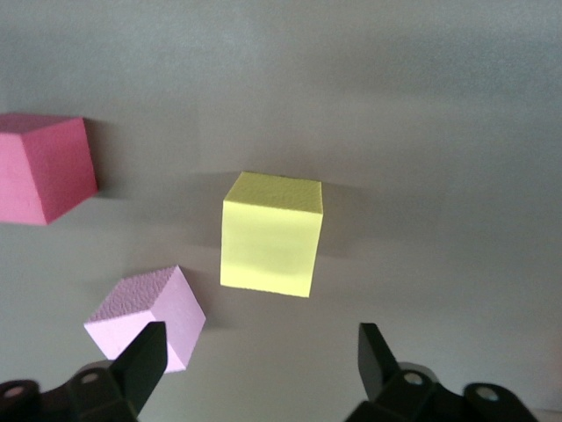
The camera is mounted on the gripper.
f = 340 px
- how far do my fingers have to go to hit the yellow block at pixel (272, 213), each way
- To get to the yellow block at pixel (272, 213): 0.004 meters right, 0.059 meters up and 0.046 meters forward.
- How far should I advance the hand so its fingertips are level with the pink block at pixel (47, 176)?
- Roughly 0.061 meters ahead of the tips.
- In gripper terms, how much left/right and up/down until the tool tip points at the pink block at pixel (47, 176)?
- Just 0.143 meters left and 0.082 meters up.
